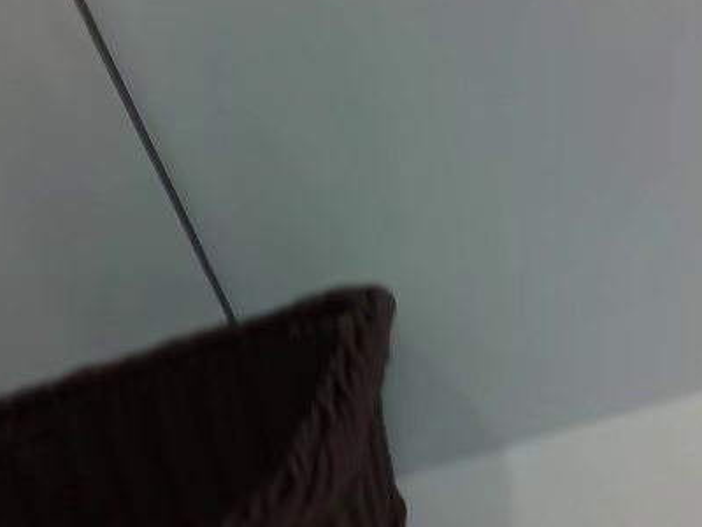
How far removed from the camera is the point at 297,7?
0.397 meters

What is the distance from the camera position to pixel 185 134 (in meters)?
0.422

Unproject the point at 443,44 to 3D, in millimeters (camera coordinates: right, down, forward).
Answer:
(34, -81, 396)

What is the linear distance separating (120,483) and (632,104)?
269 mm

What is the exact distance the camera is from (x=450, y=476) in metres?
0.466

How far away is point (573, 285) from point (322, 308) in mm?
101

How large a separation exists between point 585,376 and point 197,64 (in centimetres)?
20.3

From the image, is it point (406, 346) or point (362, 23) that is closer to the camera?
point (362, 23)

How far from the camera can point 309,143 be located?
417 millimetres

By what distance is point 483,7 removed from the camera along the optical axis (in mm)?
389

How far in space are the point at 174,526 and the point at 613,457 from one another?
0.192 metres

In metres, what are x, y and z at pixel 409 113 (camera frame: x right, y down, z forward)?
(0.023, -0.058, 0.408)

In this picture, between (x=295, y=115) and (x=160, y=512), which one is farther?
(x=160, y=512)

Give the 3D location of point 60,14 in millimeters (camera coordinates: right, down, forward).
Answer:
(-112, -96, 408)

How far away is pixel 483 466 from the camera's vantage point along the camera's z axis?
0.462m

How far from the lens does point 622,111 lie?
0.398 m

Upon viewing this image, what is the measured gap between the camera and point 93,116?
16.65 inches

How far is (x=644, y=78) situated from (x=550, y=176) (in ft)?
0.163

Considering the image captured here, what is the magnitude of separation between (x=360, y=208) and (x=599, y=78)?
0.104 meters

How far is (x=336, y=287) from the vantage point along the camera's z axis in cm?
44.2
